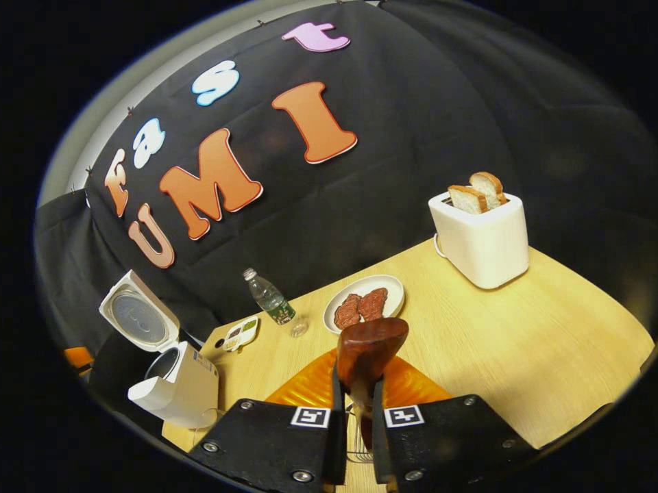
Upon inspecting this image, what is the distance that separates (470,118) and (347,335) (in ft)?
2.419

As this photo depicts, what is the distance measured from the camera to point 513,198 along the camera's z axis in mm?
243

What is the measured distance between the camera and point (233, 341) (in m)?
0.600

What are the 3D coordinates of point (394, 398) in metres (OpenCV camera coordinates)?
(0.027, 0.078, 0.073)

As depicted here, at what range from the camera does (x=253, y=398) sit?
1.111 ft

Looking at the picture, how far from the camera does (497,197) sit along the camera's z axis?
25.2 cm

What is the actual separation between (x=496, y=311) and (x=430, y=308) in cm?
12.8

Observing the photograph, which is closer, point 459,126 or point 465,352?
point 465,352

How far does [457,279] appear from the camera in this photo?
0.385m

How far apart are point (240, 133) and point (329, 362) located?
677mm

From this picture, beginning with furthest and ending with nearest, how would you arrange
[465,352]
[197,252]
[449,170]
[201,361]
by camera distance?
[197,252] → [449,170] → [201,361] → [465,352]

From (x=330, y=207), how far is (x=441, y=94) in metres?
0.538

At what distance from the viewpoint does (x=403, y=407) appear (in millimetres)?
60

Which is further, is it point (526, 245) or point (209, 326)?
point (209, 326)

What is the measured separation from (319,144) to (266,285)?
1.436 ft

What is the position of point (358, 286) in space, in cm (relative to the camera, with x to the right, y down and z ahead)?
(7.2, 11.5, 54.1)

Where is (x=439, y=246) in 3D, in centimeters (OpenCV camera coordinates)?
(29.2, 0.0, 53.4)

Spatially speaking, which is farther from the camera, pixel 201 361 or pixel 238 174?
pixel 238 174

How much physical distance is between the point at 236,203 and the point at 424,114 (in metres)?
0.629

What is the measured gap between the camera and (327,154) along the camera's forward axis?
55.7 cm

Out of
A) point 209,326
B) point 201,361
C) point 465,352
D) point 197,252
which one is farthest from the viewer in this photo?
point 209,326

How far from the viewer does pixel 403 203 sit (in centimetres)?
59.6

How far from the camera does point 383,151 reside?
541mm
